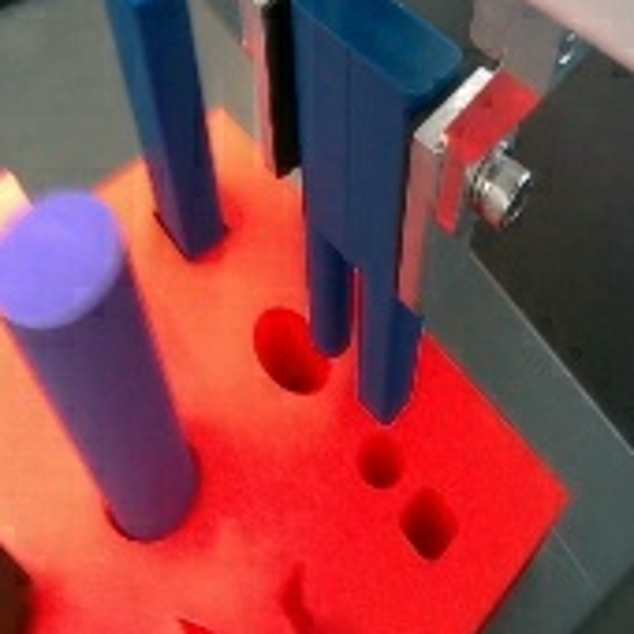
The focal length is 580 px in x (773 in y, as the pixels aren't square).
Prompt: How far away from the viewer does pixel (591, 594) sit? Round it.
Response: 10 inches

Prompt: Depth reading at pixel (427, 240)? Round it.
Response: 5 inches

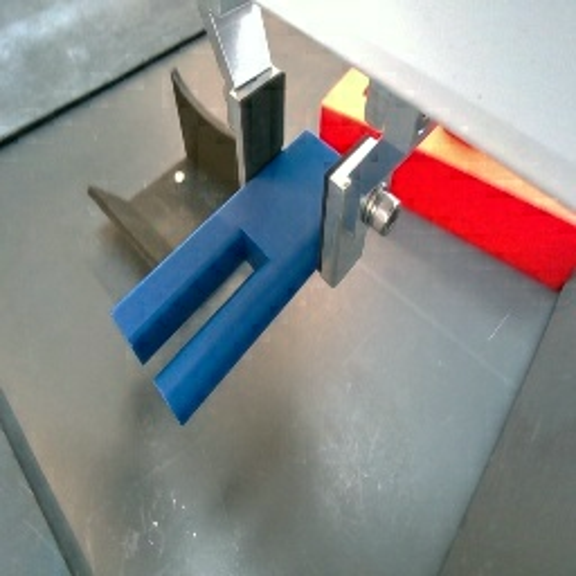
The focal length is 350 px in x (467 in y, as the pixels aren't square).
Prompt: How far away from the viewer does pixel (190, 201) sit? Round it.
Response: 13 inches

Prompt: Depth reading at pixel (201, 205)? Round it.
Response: 13 inches

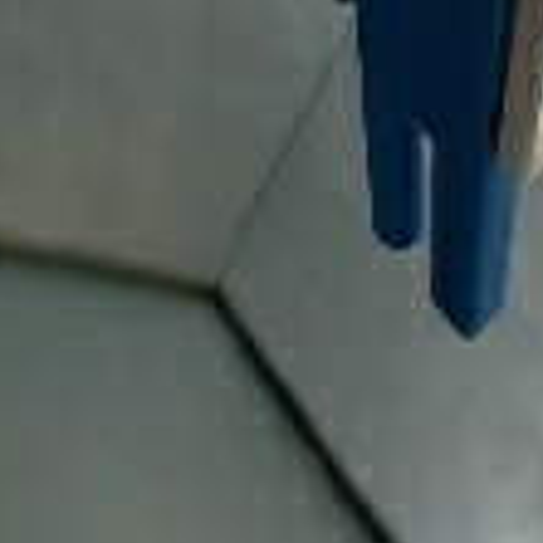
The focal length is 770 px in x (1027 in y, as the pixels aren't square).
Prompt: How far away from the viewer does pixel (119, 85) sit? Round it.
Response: 15 inches

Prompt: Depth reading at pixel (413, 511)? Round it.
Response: 14 inches

